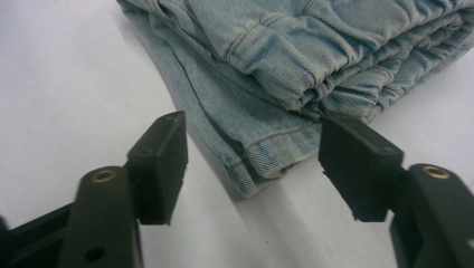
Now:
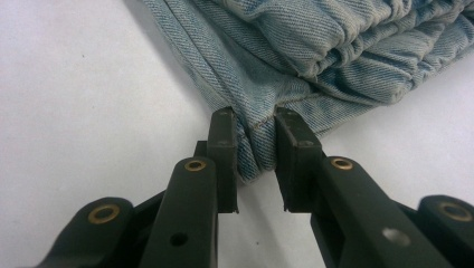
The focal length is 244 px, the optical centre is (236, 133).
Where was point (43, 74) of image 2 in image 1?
[101, 122]
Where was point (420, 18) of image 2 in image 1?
[376, 59]
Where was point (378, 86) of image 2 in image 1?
[350, 111]
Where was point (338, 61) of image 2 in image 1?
[316, 96]
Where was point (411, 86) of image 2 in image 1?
[381, 108]
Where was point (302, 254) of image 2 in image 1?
[304, 250]
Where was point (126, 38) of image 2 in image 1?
[158, 90]
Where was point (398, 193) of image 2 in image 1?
hidden
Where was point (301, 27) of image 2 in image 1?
[282, 77]
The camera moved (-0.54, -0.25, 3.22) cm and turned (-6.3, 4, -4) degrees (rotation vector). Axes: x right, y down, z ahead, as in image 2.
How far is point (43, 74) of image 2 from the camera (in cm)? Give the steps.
In image 1: (101, 122)
Lens distortion: small
Without the rotation = (101, 122) rotated by (6.3, -4, 4) degrees = (78, 83)
Shift in x = 78 − 43 = 35 px
Pixels from centre = 78 − 236 = -158 px
Depth = (focal length × move right − pixels from centre × move ahead) ÷ shift = (244 × (-0.54) − (-158) × 3.22) ÷ 35 = (-131.76 − (-508.76)) ÷ 35 = 377 ÷ 35 = 10.8 cm
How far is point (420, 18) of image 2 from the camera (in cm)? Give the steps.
In image 1: (376, 59)
Lens distortion: small
Without the rotation = (376, 59) rotated by (6.3, -4, 4) degrees = (365, 42)
Shift in x = 365 − 420 = -55 px
Pixels from centre = 365 − 236 = 129 px
Depth = (focal length × move right − pixels from centre × move ahead) ÷ shift = (244 × (-0.54) − 129 × 3.22) ÷ (-55) = (-131.76 − 415.38) ÷ (-55) = -547.14 ÷ (-55) = 9.9 cm
